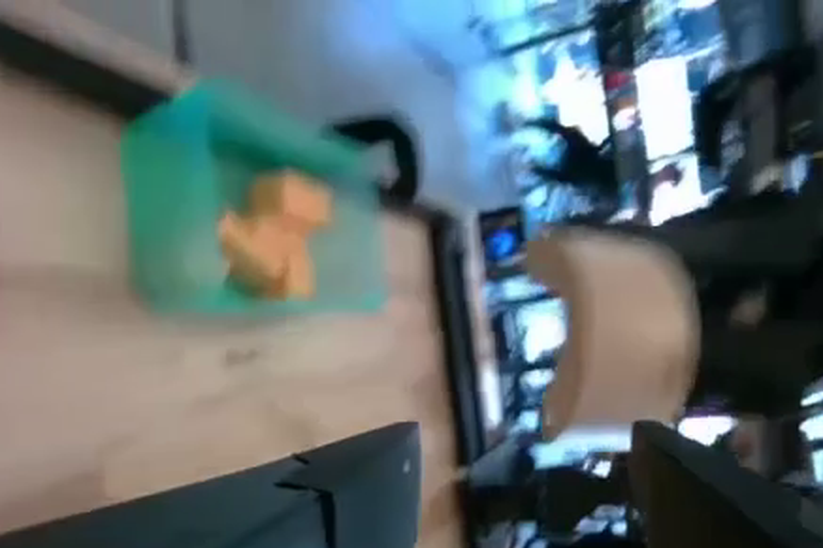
Measured along the approach axis, the fingertips are short of the teal bin at (260, 142) by 12.9 in.
The side-to-side move that centers the gripper on the teal bin at (260, 142) is 6.0 in left.
